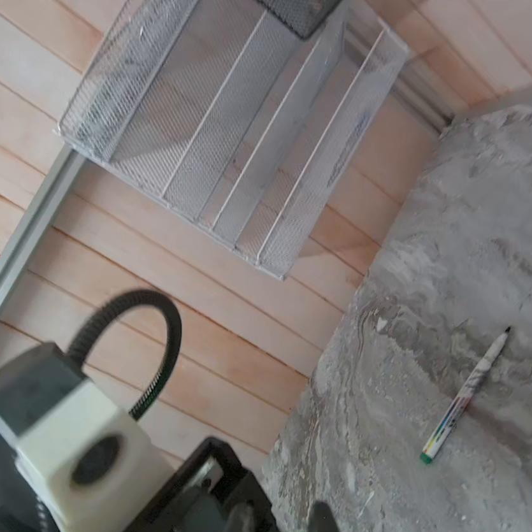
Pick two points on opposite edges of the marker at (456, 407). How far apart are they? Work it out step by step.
True size ~ 13.7 cm
Edges: (423, 461), (507, 328)
Size in the image = sqrt((507 - 423)**2 + (461 - 328)**2) = 157 px
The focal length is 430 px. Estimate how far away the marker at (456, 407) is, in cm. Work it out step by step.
Distance from the camera = focal length * true size / size in the image = 430 * 13.7 / 157 = 37.5 cm
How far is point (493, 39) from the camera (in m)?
0.551
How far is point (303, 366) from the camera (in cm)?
70.3
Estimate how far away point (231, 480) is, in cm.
17.8
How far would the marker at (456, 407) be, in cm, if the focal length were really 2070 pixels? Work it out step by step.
Distance from the camera = focal length * true size / size in the image = 2070 * 13.7 / 157 = 180.6 cm
